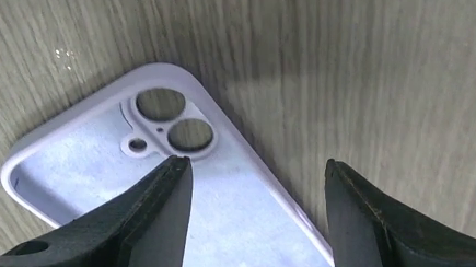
Q: Please report the distance between the fingertips and the case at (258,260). A rough figure will do.
A: roughly 7cm
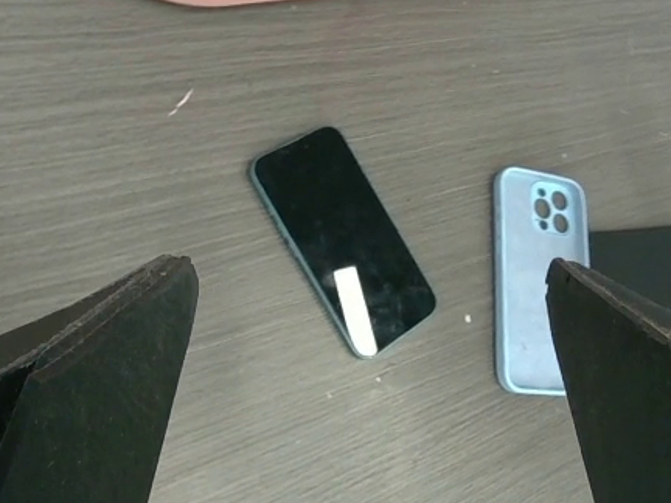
Q: Please report the distance between the fingertips and the light blue case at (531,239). A rough figure will do.
A: roughly 34cm
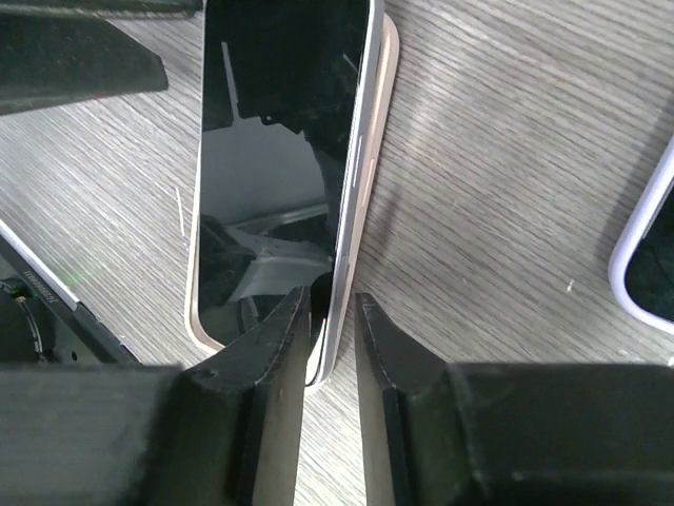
Q: Please report the distance between the fingertips and the phone at (291,63). A rough figure will do.
A: roughly 8cm
